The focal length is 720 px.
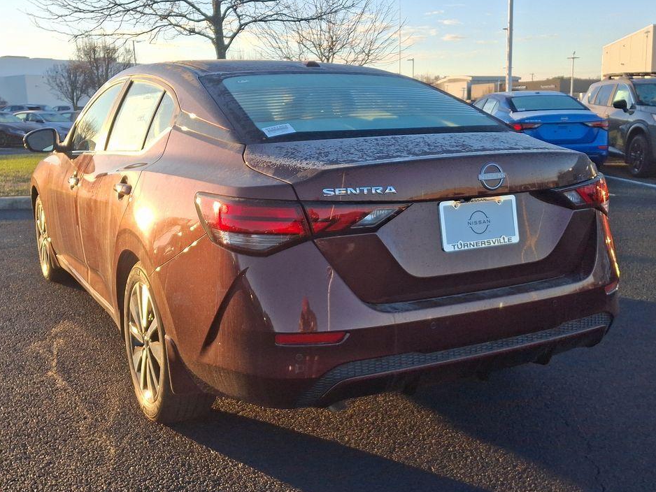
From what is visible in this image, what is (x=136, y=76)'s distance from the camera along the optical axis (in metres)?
3.83

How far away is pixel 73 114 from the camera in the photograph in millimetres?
29356

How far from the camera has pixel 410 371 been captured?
2.43 m

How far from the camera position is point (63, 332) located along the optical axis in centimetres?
436

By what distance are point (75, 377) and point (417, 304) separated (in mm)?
2052

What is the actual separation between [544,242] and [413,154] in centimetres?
60

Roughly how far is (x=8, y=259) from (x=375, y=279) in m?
5.07

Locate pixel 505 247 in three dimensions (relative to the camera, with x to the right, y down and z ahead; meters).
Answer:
(0.63, 0.01, 2.55)

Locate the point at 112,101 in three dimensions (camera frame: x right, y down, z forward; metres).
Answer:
(-1.22, -0.81, 4.06)

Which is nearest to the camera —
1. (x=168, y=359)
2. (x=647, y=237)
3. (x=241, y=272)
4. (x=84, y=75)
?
(x=241, y=272)

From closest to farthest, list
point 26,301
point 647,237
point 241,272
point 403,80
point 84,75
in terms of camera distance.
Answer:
1. point 241,272
2. point 403,80
3. point 26,301
4. point 647,237
5. point 84,75

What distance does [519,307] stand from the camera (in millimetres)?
2552

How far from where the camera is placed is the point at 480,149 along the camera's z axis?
102 inches

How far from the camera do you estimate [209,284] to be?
2.42 m

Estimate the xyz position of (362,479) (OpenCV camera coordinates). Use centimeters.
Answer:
(13, 86, 264)

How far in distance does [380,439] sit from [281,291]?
983 mm

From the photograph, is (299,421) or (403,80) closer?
(299,421)

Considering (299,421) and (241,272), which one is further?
(299,421)

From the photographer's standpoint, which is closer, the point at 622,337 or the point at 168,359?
the point at 168,359

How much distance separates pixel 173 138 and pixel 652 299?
11.3 feet

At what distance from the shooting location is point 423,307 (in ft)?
7.94

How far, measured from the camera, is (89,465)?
2.76m

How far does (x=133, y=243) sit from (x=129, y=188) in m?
0.30
